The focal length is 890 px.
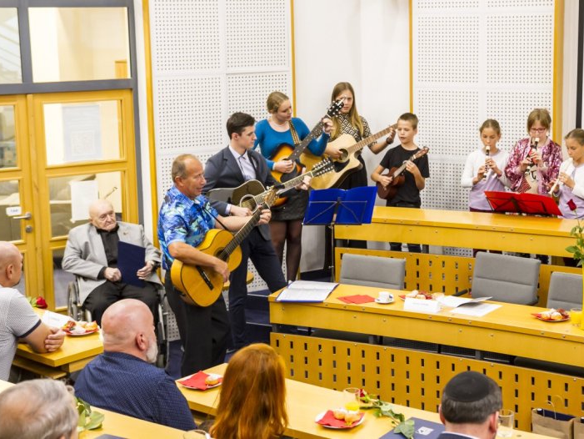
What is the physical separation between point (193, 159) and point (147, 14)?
2941 millimetres

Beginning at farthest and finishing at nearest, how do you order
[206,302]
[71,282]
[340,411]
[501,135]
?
[501,135], [71,282], [206,302], [340,411]

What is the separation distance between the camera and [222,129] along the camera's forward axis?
29.3 ft

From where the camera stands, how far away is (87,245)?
7769 millimetres

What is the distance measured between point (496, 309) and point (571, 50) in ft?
12.7

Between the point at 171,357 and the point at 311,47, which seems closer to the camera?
the point at 171,357

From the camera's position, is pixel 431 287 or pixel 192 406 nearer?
pixel 192 406

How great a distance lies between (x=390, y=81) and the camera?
9.99 m

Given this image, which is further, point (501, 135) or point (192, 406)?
point (501, 135)

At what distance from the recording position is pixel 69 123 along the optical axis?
26.8 ft

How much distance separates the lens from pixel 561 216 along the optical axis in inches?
307

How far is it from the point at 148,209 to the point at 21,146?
1350 millimetres

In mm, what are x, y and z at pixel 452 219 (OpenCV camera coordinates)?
(1430, -4, 7919)

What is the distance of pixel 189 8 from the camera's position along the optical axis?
8.62 m

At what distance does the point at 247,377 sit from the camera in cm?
373

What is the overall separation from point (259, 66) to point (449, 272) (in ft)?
10.1

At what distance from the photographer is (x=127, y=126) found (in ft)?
27.8

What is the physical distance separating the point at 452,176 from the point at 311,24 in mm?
2257

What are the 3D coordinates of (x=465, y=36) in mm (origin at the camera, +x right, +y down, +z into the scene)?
(1845, -1947, 9481)

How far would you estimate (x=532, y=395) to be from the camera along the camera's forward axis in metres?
5.81

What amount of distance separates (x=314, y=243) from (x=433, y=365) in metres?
4.00

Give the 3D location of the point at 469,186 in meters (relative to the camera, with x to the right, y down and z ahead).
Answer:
(1.75, -0.32, 8.78)

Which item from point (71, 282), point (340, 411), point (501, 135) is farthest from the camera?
point (501, 135)
